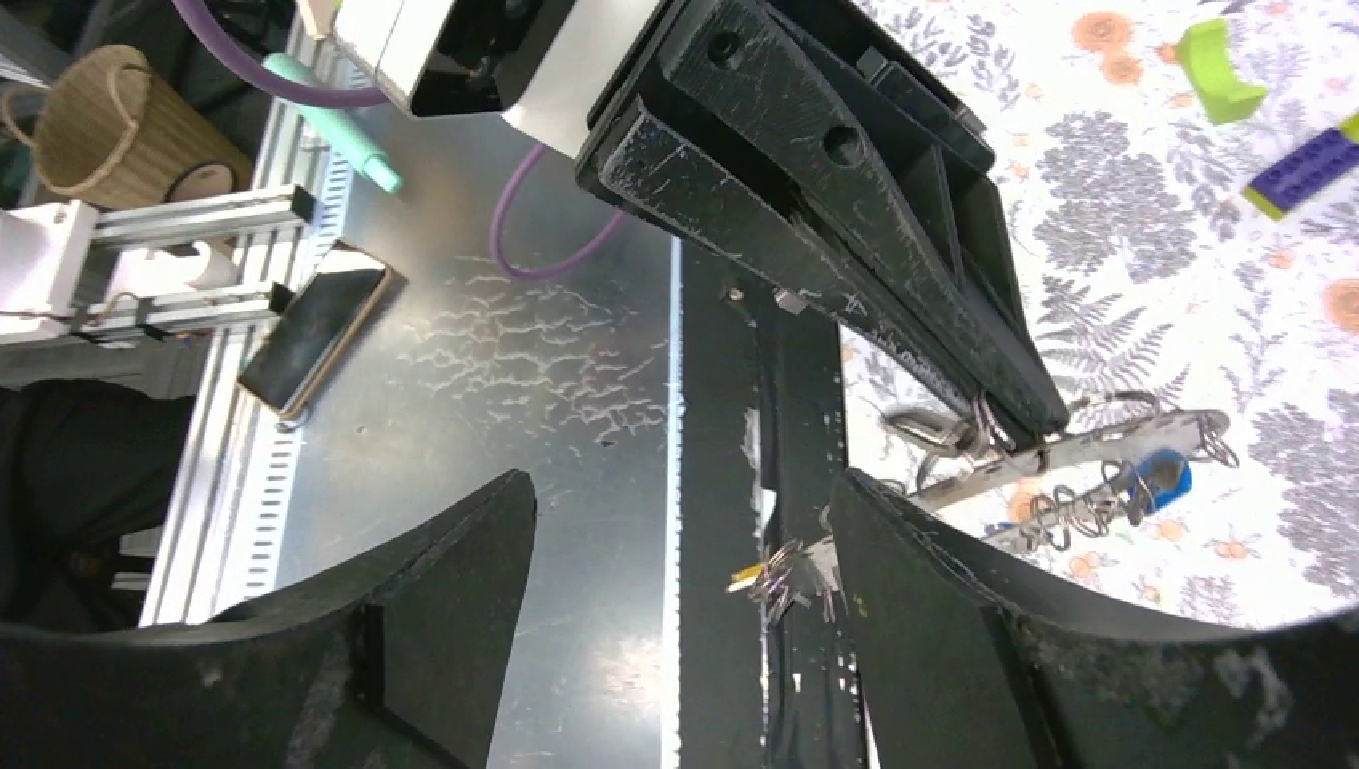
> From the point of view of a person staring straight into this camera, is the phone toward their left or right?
right
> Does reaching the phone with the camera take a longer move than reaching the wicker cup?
no
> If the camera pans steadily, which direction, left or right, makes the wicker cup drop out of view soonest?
right
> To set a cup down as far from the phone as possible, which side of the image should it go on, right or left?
right
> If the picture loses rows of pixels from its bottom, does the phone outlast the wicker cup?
no
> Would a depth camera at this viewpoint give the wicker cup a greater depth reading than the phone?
yes
